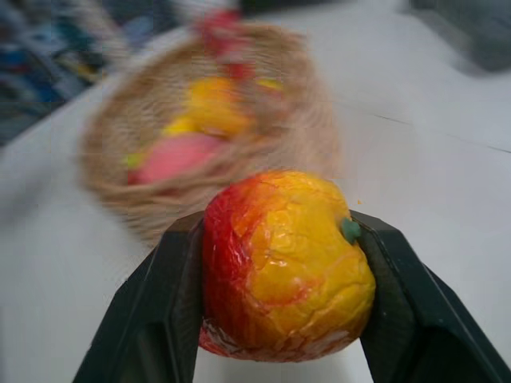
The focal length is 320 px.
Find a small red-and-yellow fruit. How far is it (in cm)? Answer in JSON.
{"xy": [283, 264], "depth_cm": 6.5}
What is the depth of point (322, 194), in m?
0.082
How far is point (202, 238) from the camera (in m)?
0.079
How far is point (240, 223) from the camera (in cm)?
7.3
